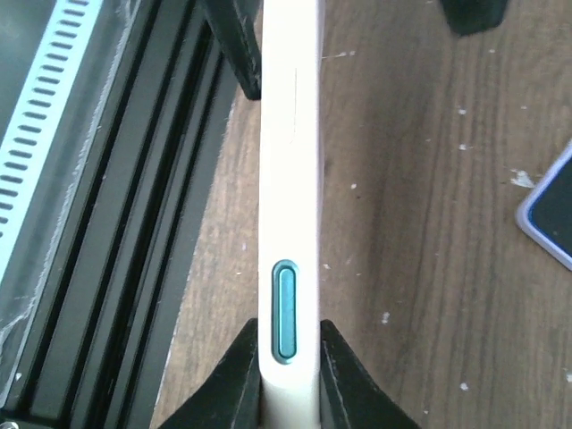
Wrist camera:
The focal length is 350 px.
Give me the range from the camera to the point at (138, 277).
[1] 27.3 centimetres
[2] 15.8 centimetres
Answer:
1
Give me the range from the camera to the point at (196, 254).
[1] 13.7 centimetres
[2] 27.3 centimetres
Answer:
2
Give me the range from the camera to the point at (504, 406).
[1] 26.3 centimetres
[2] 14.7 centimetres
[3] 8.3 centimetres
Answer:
1
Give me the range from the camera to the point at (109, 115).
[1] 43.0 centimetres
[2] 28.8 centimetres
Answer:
2
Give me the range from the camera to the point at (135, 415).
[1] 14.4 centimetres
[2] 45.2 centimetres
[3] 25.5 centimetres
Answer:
3
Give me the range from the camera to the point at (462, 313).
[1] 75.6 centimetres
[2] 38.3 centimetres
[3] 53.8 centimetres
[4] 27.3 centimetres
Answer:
4
